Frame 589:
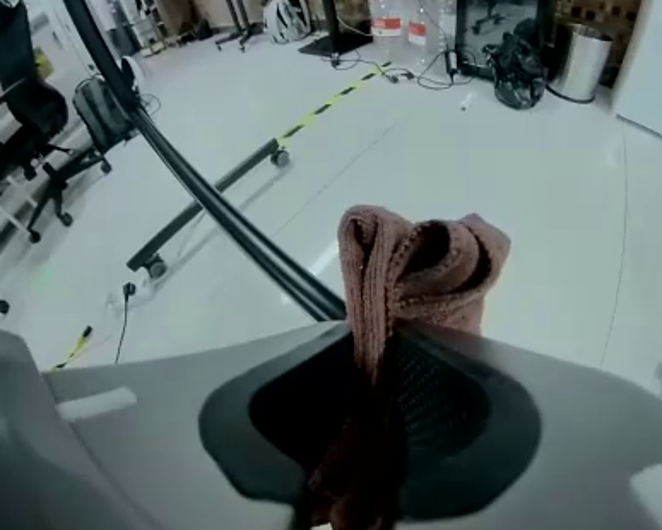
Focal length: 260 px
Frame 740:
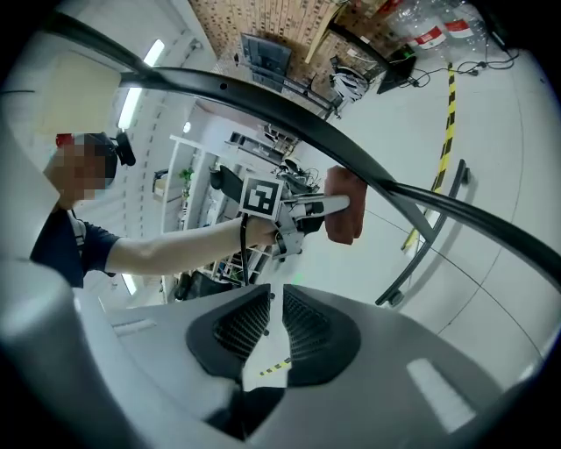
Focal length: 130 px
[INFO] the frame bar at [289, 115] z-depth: 0.13 m.
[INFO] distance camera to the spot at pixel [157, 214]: 2.16 m.
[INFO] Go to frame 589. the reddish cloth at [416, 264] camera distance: 0.10 m.
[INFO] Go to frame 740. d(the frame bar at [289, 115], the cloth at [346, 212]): 0.19 m.
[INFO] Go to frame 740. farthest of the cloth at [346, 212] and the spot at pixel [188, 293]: The spot at pixel [188, 293].
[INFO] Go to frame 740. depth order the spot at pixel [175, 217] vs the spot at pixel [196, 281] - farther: The spot at pixel [175, 217].
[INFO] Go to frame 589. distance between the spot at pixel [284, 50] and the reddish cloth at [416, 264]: 2.06 m.
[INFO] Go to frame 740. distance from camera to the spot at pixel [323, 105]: 1.64 m.
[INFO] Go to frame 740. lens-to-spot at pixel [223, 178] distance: 1.32 m.
